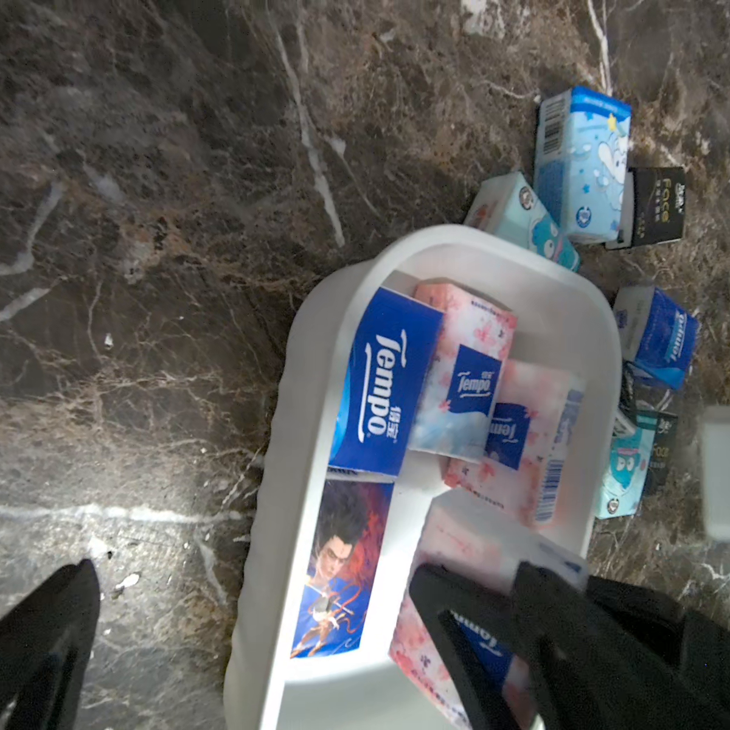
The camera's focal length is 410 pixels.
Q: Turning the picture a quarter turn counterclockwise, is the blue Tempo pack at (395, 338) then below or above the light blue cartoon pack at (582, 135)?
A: Below.
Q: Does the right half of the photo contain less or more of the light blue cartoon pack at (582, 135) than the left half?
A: More.
